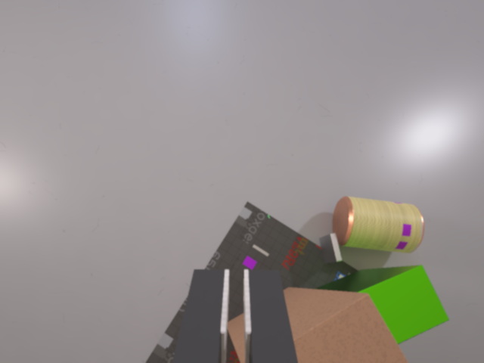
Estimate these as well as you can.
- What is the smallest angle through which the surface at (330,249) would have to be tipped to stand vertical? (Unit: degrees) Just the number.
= 1
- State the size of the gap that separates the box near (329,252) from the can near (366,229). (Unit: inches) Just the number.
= 0.4
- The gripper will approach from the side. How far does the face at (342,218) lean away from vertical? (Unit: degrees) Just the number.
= 0
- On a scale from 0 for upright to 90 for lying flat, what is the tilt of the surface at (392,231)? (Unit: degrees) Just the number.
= 68
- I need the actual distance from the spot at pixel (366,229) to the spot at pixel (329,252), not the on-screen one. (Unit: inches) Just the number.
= 2.5
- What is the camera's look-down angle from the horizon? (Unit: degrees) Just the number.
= 72
